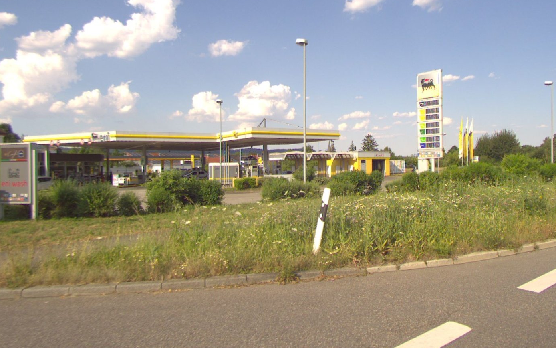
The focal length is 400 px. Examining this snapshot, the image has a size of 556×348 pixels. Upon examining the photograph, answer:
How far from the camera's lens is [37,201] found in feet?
34.9

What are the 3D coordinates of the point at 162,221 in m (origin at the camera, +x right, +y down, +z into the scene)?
(-2.76, 1.10, 9.82)

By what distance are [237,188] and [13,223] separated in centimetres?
2720

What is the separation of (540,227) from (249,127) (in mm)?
33557

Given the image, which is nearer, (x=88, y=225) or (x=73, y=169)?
(x=88, y=225)

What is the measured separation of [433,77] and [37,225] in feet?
66.9

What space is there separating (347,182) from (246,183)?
19.4m

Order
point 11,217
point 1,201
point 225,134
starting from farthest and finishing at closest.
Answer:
point 225,134
point 11,217
point 1,201

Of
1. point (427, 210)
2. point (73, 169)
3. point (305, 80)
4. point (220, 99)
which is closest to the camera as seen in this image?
point (427, 210)

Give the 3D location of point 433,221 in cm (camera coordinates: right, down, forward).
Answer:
(277, 81, 693)

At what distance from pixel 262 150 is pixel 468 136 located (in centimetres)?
3476

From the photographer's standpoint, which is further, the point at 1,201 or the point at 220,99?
the point at 220,99

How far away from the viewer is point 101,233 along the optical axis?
8496 mm

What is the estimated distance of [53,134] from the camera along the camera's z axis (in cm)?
4638

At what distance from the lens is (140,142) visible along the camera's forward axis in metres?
48.3

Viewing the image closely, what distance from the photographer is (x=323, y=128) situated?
43.6m

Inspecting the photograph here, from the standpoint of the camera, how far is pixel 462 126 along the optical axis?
5937cm

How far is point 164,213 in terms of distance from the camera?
13005 mm

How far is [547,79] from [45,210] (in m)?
34.7

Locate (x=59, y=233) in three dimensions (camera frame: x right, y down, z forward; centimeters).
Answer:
(-439, 114, 839)

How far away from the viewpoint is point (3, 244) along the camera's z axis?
757cm

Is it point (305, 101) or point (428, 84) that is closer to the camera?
point (305, 101)

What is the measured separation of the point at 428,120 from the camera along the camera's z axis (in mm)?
22831
